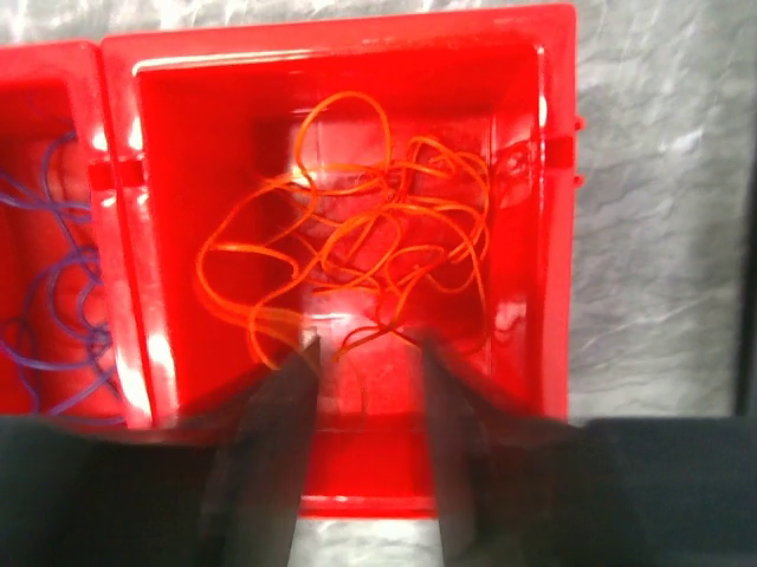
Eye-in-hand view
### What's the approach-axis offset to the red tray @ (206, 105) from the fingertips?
2.1 inches

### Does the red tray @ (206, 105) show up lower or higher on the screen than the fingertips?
higher

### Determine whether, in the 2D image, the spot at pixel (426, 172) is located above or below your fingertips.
above

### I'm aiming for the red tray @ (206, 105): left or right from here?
left

